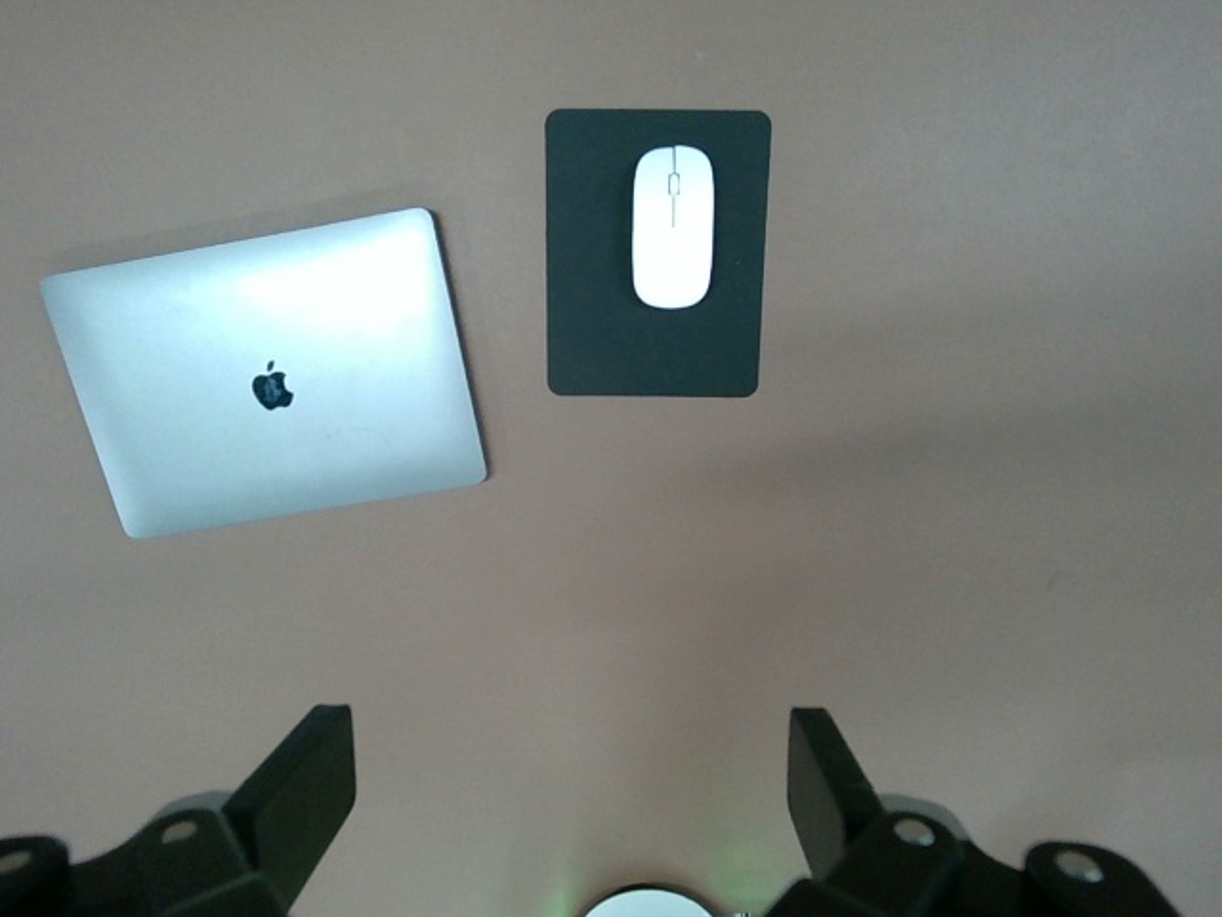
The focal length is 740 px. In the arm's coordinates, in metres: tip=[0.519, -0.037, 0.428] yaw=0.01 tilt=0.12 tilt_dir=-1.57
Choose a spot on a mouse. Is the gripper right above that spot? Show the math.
Mouse: at (673, 186)
Going straight down, the gripper lands at: (604, 432)
Error right in the image ≈ 0.053 m
Error up in the image ≈ 0.180 m
Image right, in the arm's axes = (cos(yaw), sin(yaw)) = (cos(0.01), sin(0.01)) = (1.000, 0.010)
Image up, in the arm's axes = (-sin(yaw), cos(yaw)) = (-0.010, 1.000)
Move = error right × image right + error up × image up = 0.053 × (1.000, 0.010) + 0.180 × (-0.010, 1.000) = (0.051, 0.181) m
Target = tip + move = (0.519, -0.037) + (0.051, 0.181) = (0.570, 0.144) m
Distance to move = √(0.051² + 0.181²) = 0.188 m
Lined up (within 0.02 m)? 0.188 ≥ 0.02, so no
